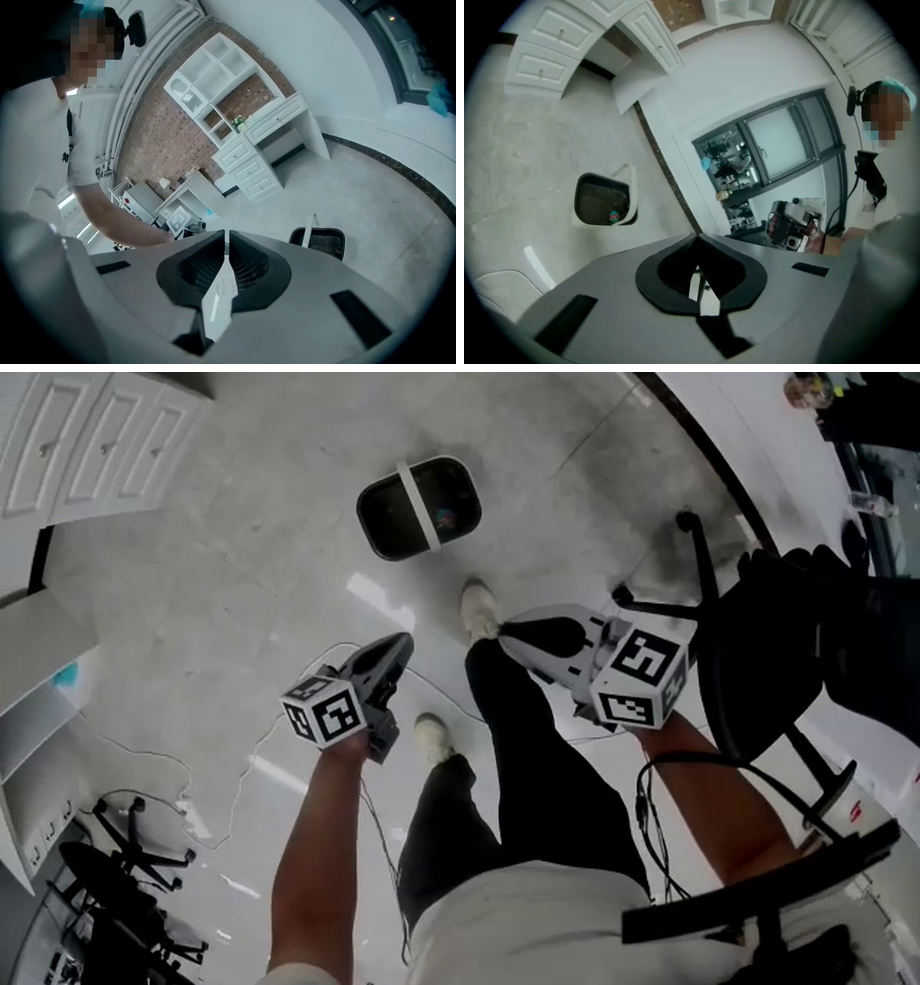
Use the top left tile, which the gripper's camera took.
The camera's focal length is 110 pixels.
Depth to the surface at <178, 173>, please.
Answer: 2.02 m
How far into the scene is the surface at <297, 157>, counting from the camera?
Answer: 1.33 m
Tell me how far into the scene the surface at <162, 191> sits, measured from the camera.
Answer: 2.36 m
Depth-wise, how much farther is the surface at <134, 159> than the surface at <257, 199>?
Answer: 0.82 m
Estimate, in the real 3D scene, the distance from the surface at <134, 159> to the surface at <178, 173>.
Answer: 1.25 m
